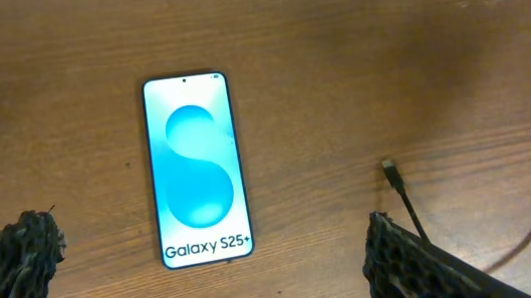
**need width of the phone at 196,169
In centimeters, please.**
7.4 centimeters

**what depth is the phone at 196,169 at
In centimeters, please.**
27.3 centimeters

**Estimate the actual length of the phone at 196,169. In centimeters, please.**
15.6 centimeters

